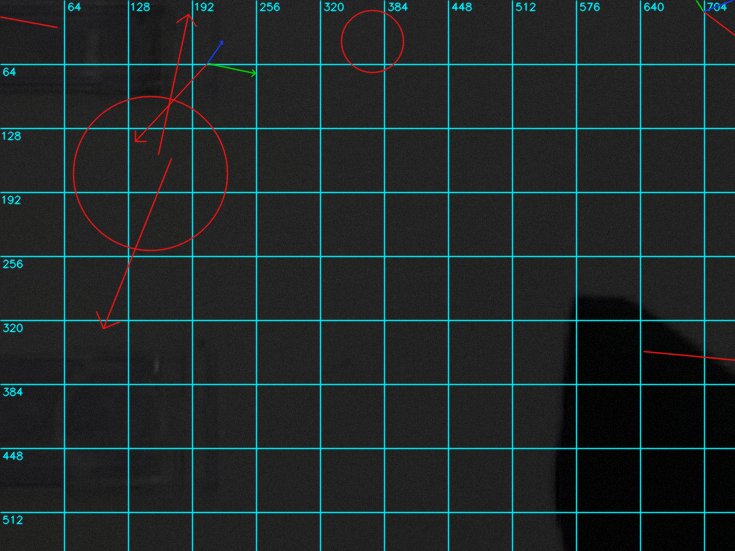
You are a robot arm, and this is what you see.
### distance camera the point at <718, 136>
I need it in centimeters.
40.1 centimeters

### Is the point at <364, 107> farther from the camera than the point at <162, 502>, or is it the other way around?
the point at <364, 107>

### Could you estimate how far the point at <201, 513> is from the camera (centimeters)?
32.8 centimeters

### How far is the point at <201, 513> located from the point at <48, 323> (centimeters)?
6.8 centimeters

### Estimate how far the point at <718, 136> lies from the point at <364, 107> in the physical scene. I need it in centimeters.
10.8 centimeters

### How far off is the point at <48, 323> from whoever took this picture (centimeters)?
34.8 centimeters

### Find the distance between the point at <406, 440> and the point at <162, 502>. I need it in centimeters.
6.5 centimeters

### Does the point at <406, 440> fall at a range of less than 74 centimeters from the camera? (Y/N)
Y

